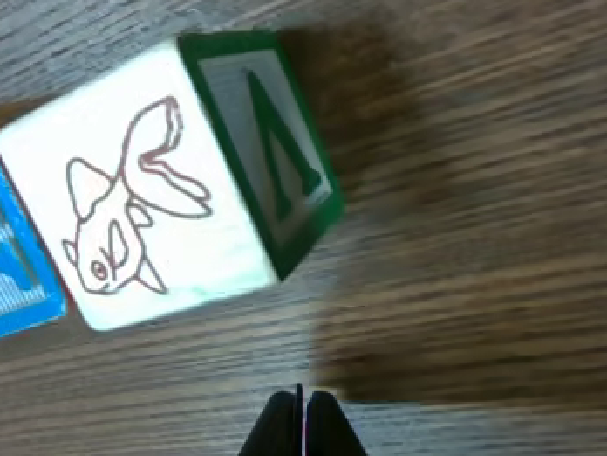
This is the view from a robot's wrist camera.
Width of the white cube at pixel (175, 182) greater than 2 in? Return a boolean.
False
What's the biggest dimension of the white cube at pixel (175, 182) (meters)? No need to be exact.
About 0.04 m.
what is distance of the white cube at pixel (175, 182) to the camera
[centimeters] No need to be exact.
About 6 cm from the camera.
